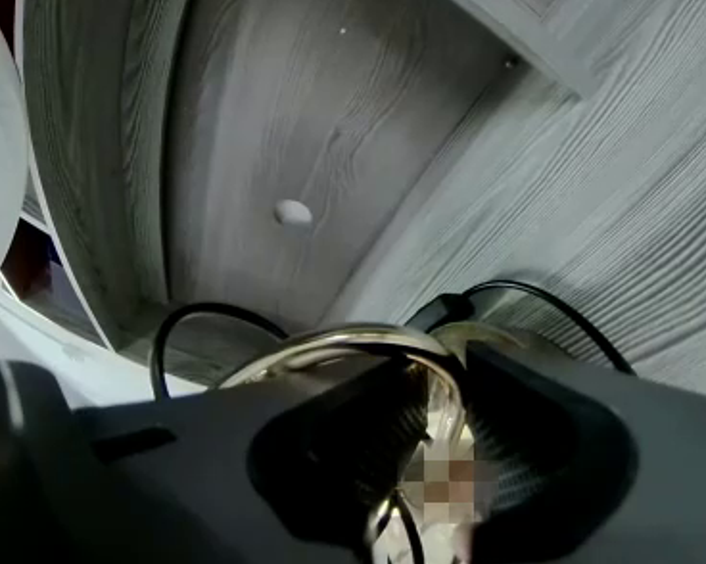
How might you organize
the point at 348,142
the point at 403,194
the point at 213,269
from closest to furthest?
the point at 348,142, the point at 403,194, the point at 213,269

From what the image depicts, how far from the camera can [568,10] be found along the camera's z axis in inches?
4.02

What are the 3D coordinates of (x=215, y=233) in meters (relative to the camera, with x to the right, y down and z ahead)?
(-0.188, -0.059, 0.396)

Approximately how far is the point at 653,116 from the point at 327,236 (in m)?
0.355

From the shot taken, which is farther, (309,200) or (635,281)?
(309,200)

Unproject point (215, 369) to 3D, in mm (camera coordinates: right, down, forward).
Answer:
(-231, 150, 503)

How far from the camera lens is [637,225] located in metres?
0.069

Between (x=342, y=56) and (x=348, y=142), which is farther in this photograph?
(x=348, y=142)

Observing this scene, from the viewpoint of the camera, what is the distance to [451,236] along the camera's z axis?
0.638ft

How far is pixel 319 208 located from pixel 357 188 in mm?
56

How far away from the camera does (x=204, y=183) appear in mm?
329

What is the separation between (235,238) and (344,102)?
9.76 inches

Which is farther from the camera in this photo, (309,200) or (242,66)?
(309,200)

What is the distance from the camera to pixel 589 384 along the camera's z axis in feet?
0.187

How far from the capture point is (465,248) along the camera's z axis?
0.175 meters

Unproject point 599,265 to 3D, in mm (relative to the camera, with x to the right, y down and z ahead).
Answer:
(91, -1, 84)

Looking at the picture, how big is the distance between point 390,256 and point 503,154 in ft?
0.547

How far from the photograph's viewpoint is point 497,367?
0.085 meters

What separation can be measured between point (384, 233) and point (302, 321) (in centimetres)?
28.6

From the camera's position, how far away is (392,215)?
33.0 cm

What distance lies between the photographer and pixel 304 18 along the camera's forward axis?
174 millimetres

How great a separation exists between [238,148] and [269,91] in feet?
0.250

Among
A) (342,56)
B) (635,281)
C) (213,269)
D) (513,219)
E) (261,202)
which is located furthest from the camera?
(213,269)
